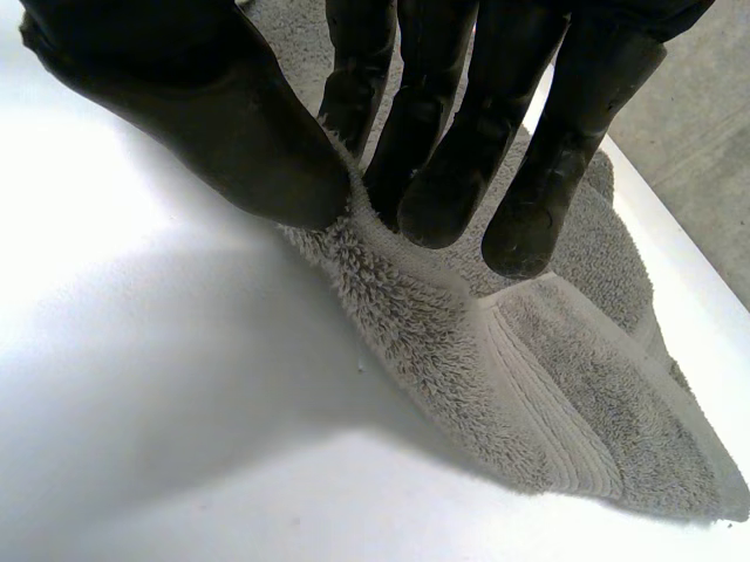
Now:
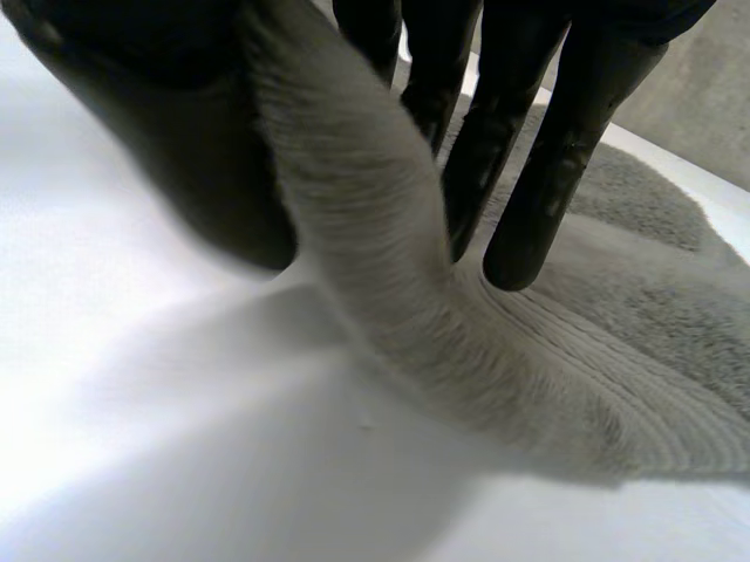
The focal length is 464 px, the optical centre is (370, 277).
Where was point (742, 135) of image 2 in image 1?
[739, 229]
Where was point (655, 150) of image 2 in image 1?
[663, 213]
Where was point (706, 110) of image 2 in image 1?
[720, 195]
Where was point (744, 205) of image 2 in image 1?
[711, 289]
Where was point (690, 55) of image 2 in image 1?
[729, 141]
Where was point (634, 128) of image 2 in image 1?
[655, 185]
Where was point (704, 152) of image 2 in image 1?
[703, 231]
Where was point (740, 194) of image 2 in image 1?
[713, 278]
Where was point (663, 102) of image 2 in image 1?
[689, 173]
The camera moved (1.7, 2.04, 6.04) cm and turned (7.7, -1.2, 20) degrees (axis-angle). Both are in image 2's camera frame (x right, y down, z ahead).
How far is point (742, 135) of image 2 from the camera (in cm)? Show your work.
Same point in image 1: (739, 229)
Lens distortion: small
Corrected for the turn = (739, 229) rotated by (-7.7, 1.2, -20) degrees = (718, 166)
Shift in y = 166 - 135 = 31 px
Pixels from centre = 166 - 277 = -111 px
Depth = (focal length × move down - pixels from centre × move ahead) / shift = (464 × 2.04 - (-111) × 6.04) / 31 = (946.56 - (-670.44)) / 31 = 1617 / 31 = 52.2 cm
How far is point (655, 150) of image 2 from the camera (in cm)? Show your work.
Same point in image 1: (663, 213)
Lens distortion: small
Corrected for the turn = (663, 213) rotated by (-7.7, 1.2, -20) degrees = (641, 177)
Shift in y = 177 - 150 = 27 px
Pixels from centre = 177 - 277 = -100 px
Depth = (focal length × move down - pixels from centre × move ahead) / shift = (464 × 2.04 - (-100) × 6.04) / 27 = (946.56 - (-604)) / 27 = 1550.56 / 27 = 57.4 cm
